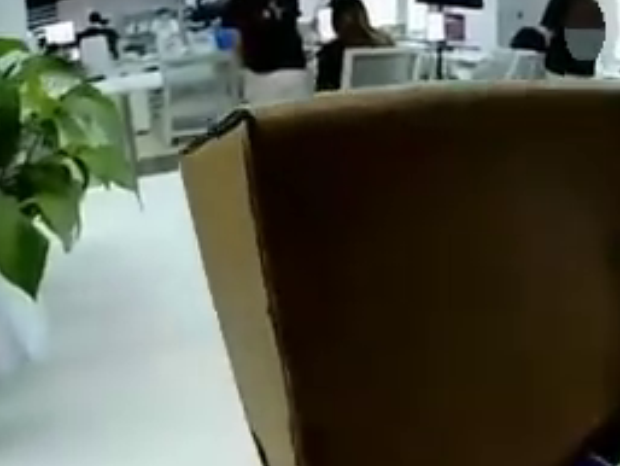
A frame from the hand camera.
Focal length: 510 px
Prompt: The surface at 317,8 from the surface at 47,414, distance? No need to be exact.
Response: 3.4 m

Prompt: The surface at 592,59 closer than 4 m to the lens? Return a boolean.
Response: true

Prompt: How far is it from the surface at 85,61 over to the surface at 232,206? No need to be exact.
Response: 5.5 m

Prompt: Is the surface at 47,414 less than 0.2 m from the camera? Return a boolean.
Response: false

